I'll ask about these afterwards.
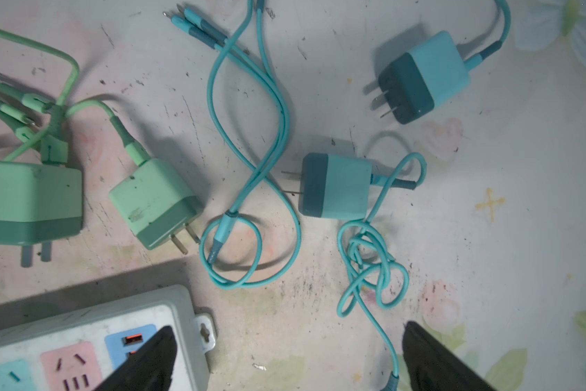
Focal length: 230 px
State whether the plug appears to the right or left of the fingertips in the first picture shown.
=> left
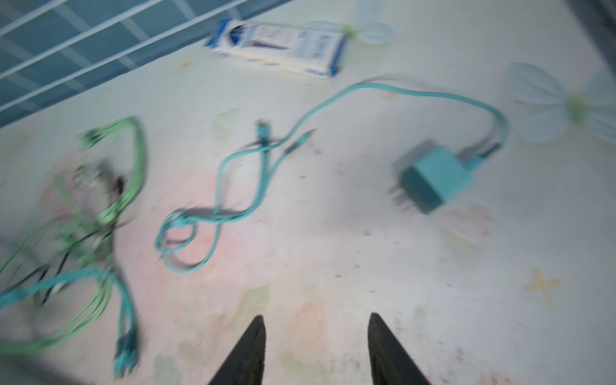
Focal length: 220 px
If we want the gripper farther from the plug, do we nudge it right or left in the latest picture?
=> left
